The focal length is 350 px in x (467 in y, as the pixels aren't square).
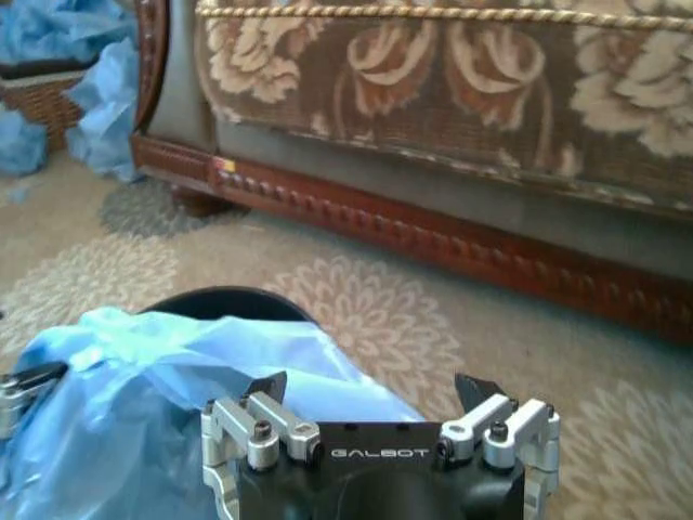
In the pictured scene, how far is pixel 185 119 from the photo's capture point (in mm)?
818

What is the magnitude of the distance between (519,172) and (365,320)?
1.165 ft

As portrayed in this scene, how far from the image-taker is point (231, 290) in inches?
14.37

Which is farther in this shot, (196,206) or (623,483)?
(196,206)

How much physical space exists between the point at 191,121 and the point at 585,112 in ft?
2.529

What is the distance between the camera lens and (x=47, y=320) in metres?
0.680

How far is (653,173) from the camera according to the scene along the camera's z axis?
0.470 meters

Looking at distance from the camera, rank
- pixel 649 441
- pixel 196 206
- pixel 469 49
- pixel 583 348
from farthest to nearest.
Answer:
pixel 196 206
pixel 583 348
pixel 649 441
pixel 469 49

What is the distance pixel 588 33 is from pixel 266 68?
19.09 inches

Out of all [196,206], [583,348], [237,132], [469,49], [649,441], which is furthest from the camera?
[196,206]

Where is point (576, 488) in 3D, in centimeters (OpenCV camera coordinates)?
(33.2, 24.3, 51.5)

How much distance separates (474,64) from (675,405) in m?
0.575

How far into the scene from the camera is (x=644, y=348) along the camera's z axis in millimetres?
711

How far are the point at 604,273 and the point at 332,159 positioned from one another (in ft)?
1.741

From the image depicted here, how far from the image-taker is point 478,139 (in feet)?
1.743

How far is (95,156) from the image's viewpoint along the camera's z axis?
104.9cm

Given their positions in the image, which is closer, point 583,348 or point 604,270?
point 604,270

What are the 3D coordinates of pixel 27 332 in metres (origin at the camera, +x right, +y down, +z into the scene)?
(-0.601, 0.091, 0.657)

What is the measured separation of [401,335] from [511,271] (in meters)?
0.231

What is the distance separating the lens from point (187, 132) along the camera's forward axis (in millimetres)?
833

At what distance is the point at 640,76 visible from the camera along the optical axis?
17.76 inches

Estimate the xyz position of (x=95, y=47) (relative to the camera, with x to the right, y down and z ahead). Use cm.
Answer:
(-85.9, -55.7, 118.8)

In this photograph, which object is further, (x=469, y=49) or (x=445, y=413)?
(x=445, y=413)
